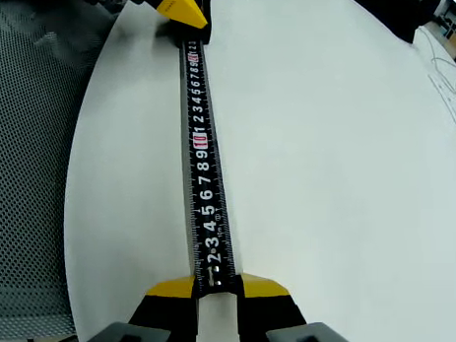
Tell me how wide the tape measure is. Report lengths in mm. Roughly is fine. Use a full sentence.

The physical width of the tape measure comes out to 24 millimetres.

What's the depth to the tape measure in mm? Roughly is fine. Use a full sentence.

Measured from the camera, the tape measure is 117 millimetres away.

